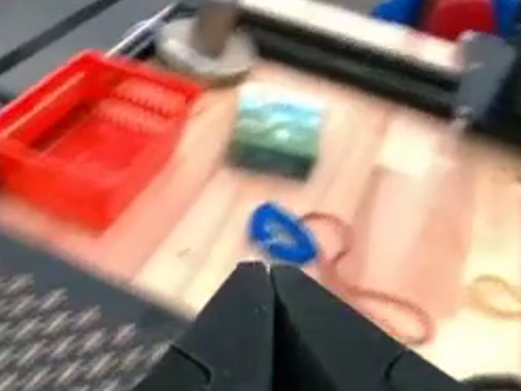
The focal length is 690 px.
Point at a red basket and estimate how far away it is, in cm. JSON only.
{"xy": [83, 136], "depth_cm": 57.7}
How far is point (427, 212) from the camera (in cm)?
56.4
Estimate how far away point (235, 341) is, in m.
0.077
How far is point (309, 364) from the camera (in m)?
0.075
